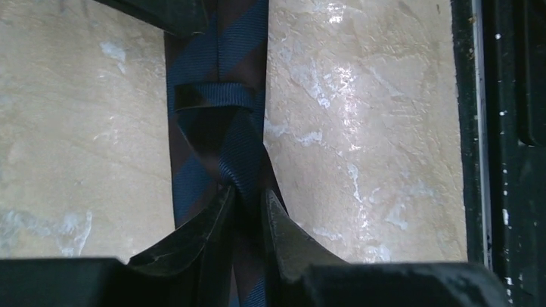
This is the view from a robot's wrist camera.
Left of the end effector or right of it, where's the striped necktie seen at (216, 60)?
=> Left
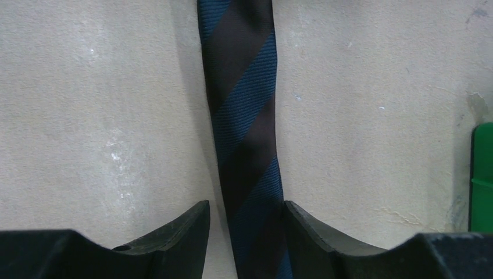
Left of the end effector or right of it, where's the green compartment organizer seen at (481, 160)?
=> Right
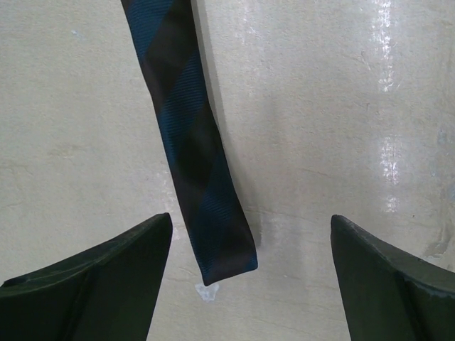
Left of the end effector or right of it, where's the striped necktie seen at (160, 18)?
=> Left
